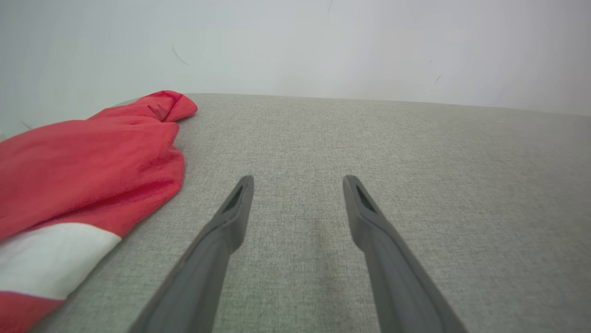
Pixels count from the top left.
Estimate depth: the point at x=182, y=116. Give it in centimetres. 24.2
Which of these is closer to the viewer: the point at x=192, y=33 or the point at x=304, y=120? point at x=304, y=120
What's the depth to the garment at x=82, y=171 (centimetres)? 13.0
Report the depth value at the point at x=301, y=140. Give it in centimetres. 21.7
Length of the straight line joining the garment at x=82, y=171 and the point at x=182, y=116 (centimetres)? 12.9
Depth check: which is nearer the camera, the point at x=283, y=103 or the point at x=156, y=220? point at x=156, y=220
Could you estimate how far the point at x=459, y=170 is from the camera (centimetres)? 18.7
